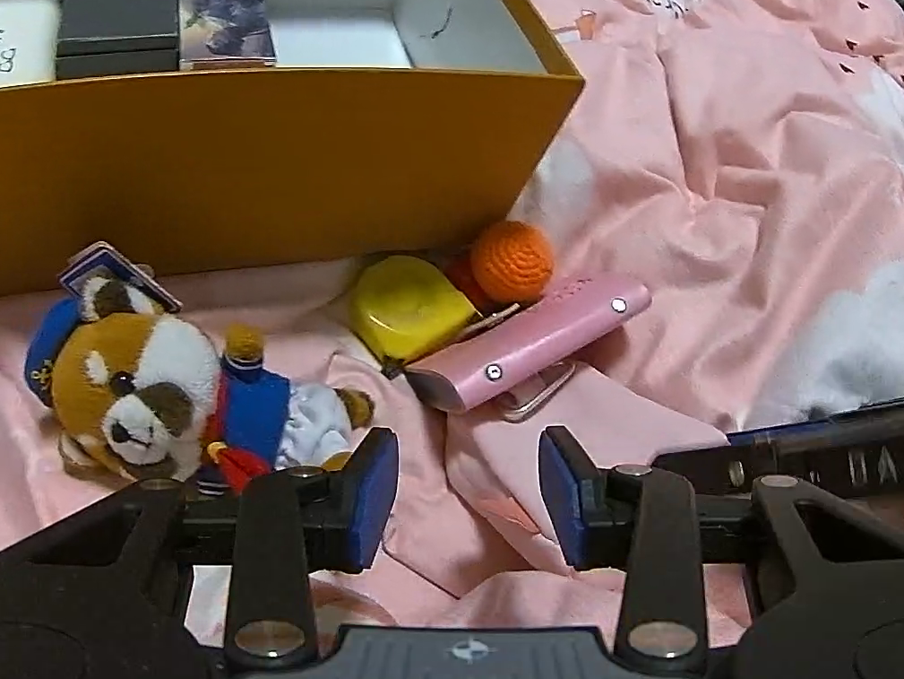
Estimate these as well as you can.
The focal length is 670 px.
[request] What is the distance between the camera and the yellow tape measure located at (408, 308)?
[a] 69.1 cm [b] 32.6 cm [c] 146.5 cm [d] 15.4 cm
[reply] b
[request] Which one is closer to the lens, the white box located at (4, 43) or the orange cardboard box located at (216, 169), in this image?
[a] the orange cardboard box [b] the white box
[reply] a
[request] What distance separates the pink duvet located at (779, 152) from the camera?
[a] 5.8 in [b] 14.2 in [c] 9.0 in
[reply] b
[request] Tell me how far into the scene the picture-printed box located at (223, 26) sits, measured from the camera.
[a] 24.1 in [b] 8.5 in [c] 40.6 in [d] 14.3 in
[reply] d
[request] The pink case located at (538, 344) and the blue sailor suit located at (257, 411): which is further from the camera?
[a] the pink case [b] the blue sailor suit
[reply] a
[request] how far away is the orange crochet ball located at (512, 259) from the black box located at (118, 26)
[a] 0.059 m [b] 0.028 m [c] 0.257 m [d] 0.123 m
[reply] c
